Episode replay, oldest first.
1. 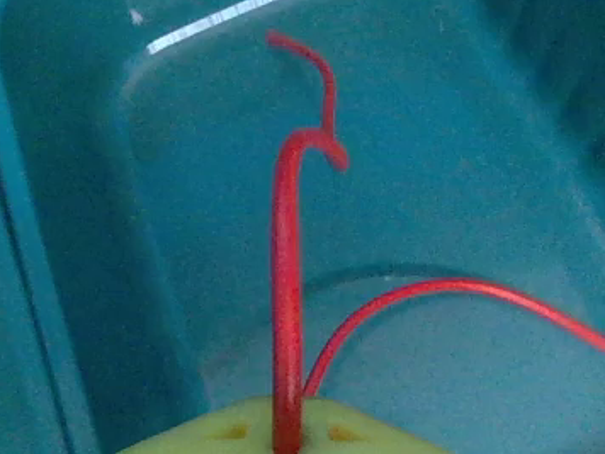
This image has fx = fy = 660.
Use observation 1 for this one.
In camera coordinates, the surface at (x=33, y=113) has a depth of 173 mm.
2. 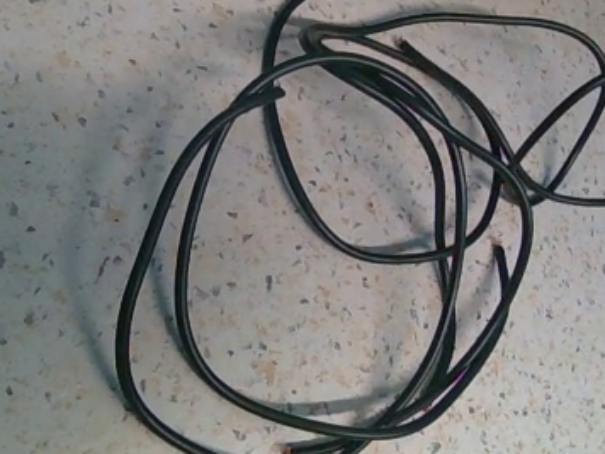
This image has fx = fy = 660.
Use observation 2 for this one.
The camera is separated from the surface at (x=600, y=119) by 308 mm.
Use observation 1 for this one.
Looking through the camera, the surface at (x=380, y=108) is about 222 mm away.
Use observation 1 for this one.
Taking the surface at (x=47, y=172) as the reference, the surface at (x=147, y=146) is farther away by 54 mm.
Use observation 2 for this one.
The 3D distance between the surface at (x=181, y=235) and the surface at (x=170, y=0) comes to 70 mm.
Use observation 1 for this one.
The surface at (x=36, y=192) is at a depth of 156 mm.
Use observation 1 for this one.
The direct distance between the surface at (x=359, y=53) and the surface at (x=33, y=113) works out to 112 mm.
